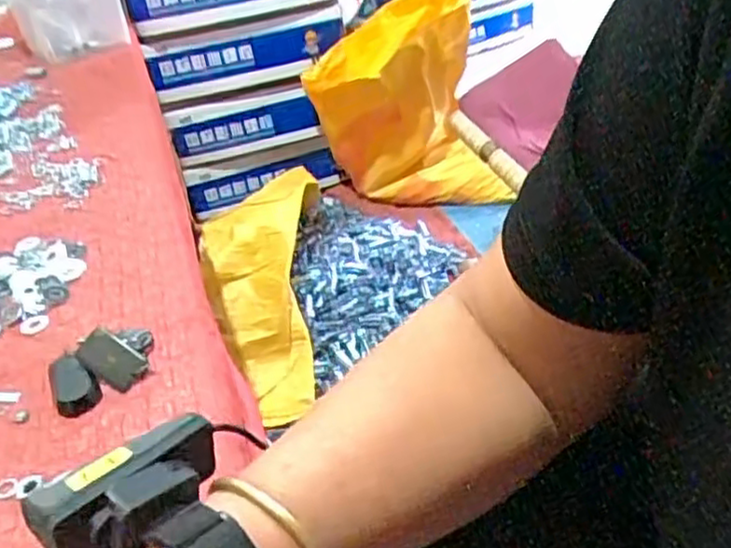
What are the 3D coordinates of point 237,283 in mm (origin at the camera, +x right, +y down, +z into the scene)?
(-202, 15, 1133)

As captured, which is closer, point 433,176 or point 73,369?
point 73,369

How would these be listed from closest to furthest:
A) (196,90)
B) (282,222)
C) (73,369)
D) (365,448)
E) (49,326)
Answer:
(365,448)
(73,369)
(49,326)
(282,222)
(196,90)

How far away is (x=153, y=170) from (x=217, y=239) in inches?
13.37

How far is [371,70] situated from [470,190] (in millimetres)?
319

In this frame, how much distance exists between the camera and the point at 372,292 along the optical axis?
1.190 m

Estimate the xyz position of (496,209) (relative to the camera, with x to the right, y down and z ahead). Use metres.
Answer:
(0.262, -0.129, 1.428)

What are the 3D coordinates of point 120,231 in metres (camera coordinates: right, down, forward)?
(-0.231, -0.040, 0.681)

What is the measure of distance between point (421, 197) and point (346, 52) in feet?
1.048

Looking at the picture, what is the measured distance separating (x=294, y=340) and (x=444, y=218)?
1.507 feet

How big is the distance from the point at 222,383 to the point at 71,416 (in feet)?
0.335

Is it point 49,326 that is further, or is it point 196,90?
point 196,90

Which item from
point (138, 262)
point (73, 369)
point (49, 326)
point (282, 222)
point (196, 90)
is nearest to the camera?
point (73, 369)

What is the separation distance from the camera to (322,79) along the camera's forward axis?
1.438 metres

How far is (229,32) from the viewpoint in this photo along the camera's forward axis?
57.95 inches

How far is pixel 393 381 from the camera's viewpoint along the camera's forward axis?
313mm

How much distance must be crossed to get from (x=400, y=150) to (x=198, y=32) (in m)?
0.467

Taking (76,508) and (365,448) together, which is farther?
(365,448)

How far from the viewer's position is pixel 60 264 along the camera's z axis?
643 mm

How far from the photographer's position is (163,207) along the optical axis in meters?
0.739

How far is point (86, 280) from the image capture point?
618 millimetres

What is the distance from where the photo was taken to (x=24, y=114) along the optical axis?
0.943 metres

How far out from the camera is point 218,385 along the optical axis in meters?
0.511
